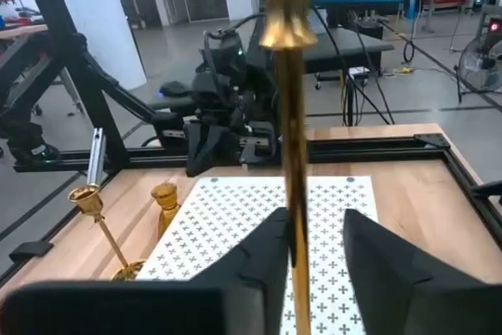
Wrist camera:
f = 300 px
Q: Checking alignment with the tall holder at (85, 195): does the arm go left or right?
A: left
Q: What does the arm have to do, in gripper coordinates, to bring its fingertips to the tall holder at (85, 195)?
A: left 25.3 cm, then down 9.8 cm, then forward 22.4 cm
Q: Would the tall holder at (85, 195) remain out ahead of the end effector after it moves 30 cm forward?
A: nope
